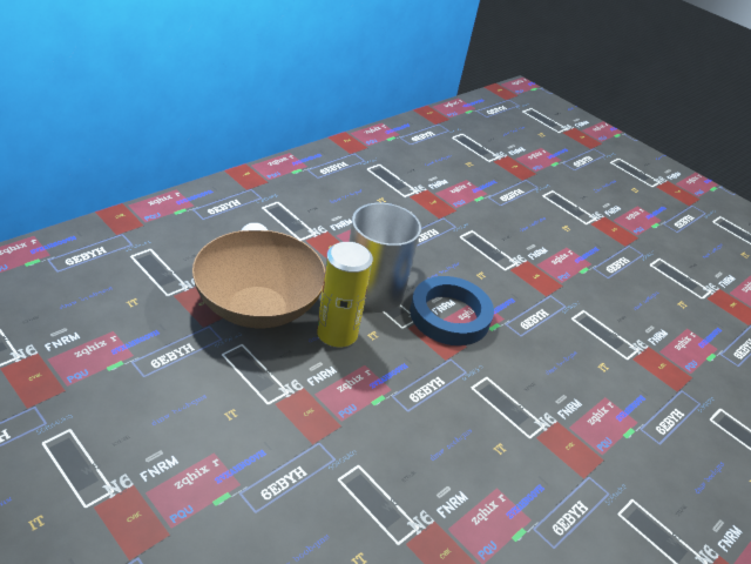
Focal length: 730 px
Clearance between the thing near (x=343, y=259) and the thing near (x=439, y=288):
8.1 centimetres
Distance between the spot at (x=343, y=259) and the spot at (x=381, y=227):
16.4 centimetres
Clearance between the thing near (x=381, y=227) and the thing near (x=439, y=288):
1.2 centimetres
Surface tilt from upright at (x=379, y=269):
1°
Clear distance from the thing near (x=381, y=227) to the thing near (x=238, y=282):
3.7 centimetres
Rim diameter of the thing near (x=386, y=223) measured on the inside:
8.4 centimetres
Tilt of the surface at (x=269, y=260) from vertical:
41°
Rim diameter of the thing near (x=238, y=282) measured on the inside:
16.1 centimetres
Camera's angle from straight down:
49°
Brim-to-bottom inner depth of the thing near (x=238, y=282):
6.1 centimetres
